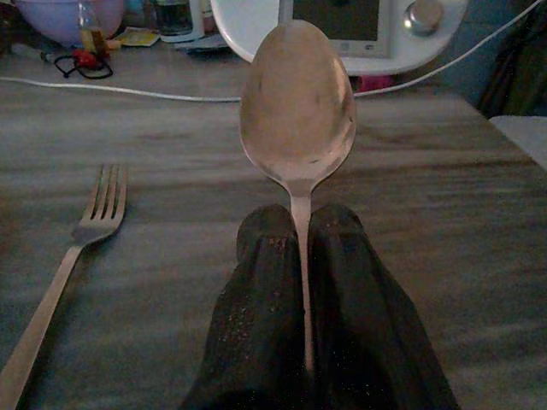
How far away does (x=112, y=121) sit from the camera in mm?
288

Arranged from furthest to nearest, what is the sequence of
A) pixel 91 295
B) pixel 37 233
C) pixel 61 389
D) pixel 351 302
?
pixel 37 233
pixel 91 295
pixel 61 389
pixel 351 302

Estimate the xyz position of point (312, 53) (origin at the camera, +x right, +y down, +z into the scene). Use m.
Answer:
(0.015, -0.054, 0.124)

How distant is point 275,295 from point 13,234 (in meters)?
0.183

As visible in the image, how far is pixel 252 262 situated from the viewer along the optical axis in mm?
71

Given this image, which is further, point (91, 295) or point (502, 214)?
point (502, 214)

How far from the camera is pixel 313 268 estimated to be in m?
0.084

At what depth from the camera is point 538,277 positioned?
16.3cm

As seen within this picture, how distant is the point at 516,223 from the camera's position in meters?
0.193

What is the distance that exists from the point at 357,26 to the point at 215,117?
16.7 cm

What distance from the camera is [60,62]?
40.3 cm

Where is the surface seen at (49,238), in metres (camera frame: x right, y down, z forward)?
(-0.117, 0.019, 0.180)

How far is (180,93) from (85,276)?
0.226 m

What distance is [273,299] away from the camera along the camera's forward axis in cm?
6.2

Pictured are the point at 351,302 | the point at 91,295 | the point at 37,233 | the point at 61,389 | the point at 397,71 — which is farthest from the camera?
the point at 397,71

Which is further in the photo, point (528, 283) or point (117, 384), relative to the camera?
point (528, 283)

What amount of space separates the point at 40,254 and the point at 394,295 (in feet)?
0.576

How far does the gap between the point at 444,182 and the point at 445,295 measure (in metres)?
0.095

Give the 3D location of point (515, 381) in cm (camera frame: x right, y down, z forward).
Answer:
(9.0, 6.7, 12.6)

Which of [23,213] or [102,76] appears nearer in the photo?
[23,213]

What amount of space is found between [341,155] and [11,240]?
0.571 ft

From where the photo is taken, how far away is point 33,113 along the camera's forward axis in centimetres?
30.0

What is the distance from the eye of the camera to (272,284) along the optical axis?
6.5 cm
